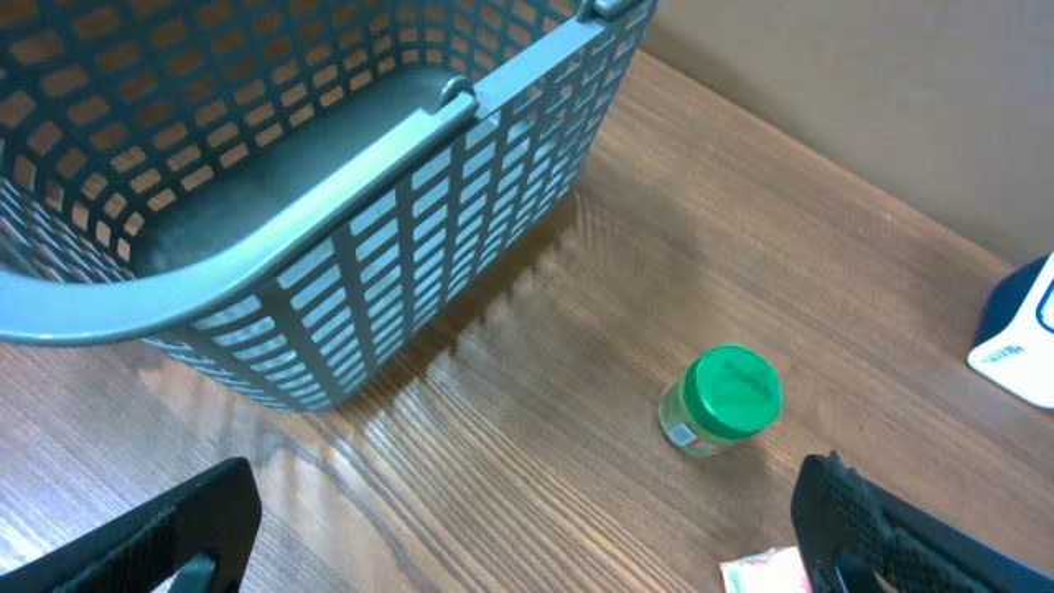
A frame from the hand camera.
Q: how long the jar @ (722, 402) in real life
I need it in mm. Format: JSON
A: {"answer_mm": 95}
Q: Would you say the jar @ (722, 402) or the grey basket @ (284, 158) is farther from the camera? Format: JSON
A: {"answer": "grey basket"}
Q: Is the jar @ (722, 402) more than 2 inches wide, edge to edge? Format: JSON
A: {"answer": true}
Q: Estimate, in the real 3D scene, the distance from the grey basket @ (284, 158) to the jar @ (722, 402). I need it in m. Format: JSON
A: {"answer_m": 0.442}
